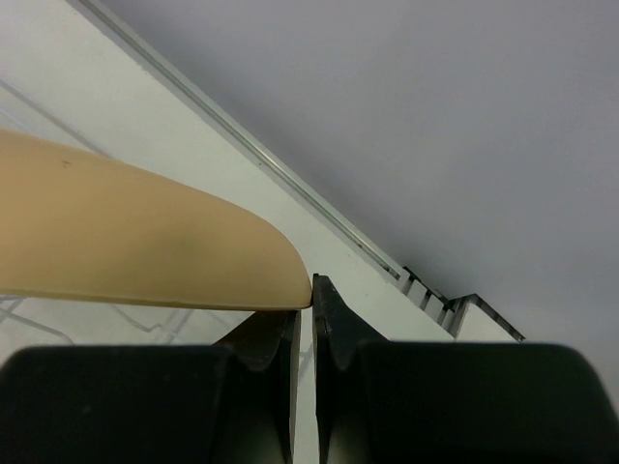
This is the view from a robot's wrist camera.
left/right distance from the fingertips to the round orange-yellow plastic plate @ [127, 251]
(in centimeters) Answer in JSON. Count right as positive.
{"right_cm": -4.4}
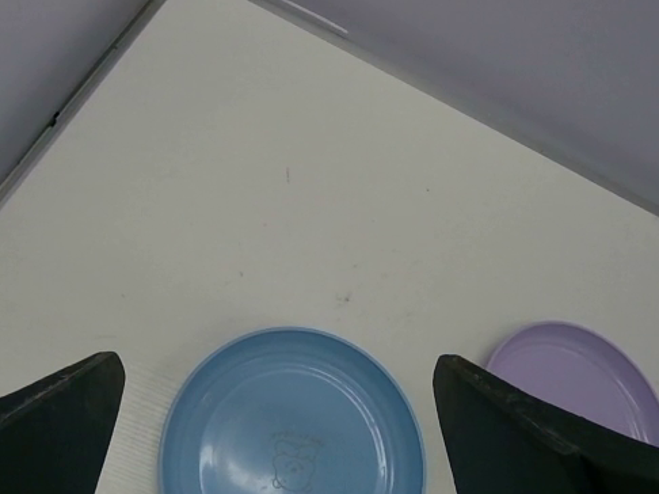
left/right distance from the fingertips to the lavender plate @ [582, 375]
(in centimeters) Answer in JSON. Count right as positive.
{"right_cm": 27.4}
